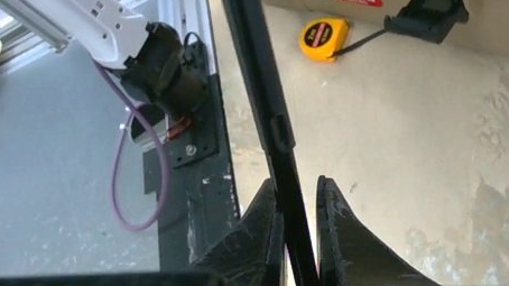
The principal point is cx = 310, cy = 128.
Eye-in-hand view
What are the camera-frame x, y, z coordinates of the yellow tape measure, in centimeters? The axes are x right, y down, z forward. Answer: (1.6, -11.8, 62.9)
